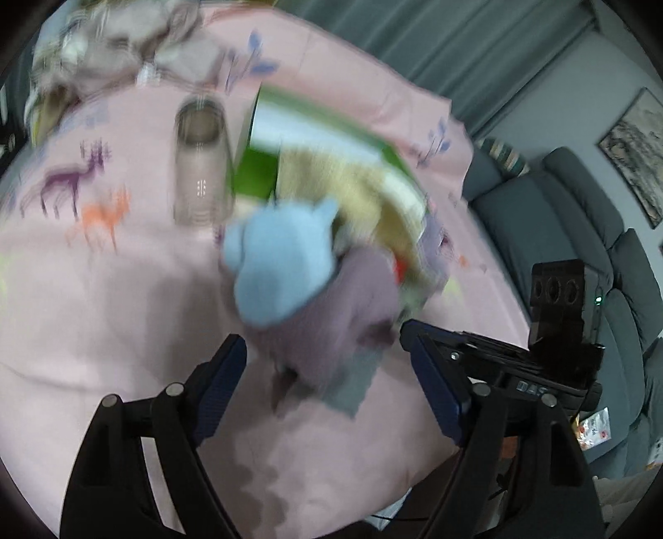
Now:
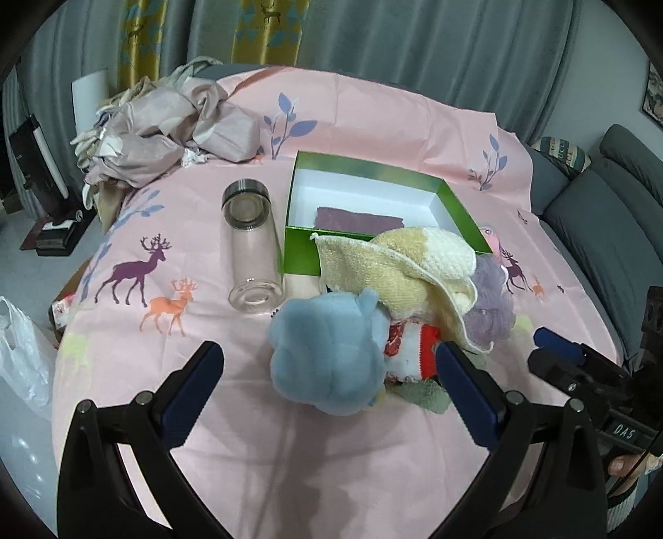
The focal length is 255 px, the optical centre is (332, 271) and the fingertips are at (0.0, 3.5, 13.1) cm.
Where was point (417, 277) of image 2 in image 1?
[376, 195]
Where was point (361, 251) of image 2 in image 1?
[327, 160]
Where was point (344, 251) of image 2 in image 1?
[309, 160]
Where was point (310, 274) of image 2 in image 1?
[259, 196]
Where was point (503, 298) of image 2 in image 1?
[438, 255]
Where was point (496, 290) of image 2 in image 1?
[435, 244]
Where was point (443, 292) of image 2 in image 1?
[400, 214]
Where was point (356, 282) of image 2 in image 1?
[314, 193]
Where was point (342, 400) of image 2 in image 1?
[301, 317]
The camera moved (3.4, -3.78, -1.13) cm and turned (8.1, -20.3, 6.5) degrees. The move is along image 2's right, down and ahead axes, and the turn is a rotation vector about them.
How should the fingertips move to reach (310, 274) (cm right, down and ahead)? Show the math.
In image 1: (259, 196)
Lens distortion: too large to triangulate
Depth ≈ 29.9 cm
Right of the camera = (x - centre x) × depth / focal length = (310 - 332) × 29.9 / 255 = -2.6 cm
Down from the camera = (y - centre y) × depth / focal length = (274 - 271) × 29.9 / 255 = 0.4 cm
From the fingertips = (right, down, depth) - fingertips = (-2.6, 0.4, 29.9) - (0.0, 3.5, 13.1) = (-2.6, -3.1, 16.8) cm
Would the fingertips close on that exact spot? no
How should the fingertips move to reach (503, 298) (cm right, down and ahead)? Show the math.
In image 1: (438, 255)
Lens distortion: too large to triangulate
Depth ≈ 27.4 cm
Right of the camera ≈ 22.0 cm
Down from the camera ≈ 3.5 cm
From the fingertips = (right, down, depth) - fingertips = (22.0, 3.5, 27.4) - (0.0, 3.5, 13.1) = (22.0, 0.0, 14.3) cm
Would the fingertips close on that exact spot? no
